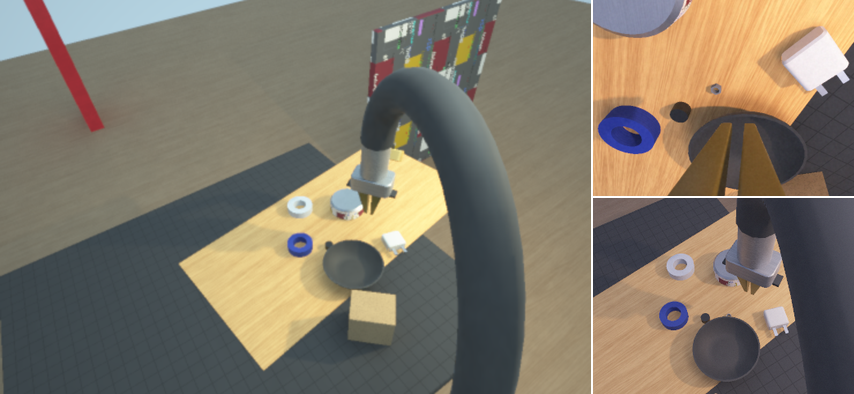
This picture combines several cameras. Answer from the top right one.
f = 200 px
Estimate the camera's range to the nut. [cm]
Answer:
20.6 centimeters
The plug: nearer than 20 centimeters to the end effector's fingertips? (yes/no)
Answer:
yes
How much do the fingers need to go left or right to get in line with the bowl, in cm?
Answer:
3.0 centimeters right
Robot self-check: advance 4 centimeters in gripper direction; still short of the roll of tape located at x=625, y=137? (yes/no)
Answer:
yes
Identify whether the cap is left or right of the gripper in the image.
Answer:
left
